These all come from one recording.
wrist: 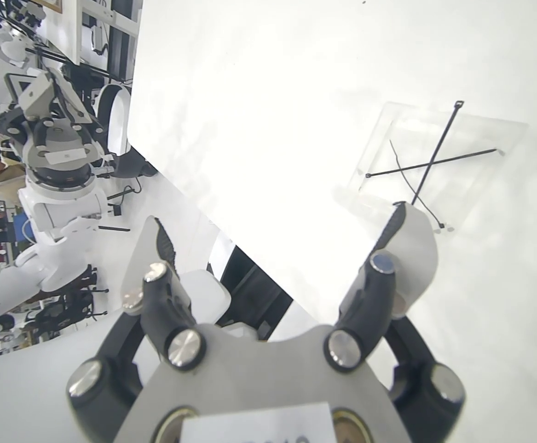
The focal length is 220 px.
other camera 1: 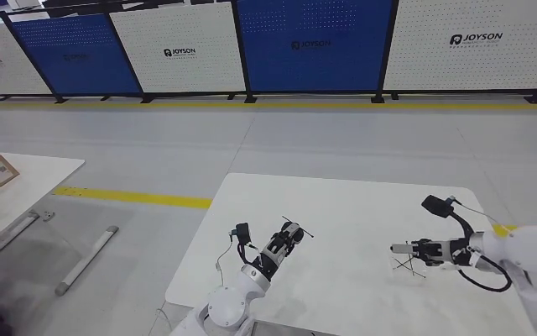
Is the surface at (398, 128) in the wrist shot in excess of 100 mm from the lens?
Yes.
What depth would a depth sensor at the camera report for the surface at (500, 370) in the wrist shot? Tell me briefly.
Maybe 188 mm.
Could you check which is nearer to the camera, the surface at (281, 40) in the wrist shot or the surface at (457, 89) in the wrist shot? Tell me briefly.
The surface at (457, 89) in the wrist shot, it seems.
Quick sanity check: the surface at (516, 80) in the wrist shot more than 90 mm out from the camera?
Yes.
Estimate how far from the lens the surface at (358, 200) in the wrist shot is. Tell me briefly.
Around 239 mm.
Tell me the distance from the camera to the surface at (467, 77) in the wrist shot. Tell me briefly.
It's about 167 mm away.
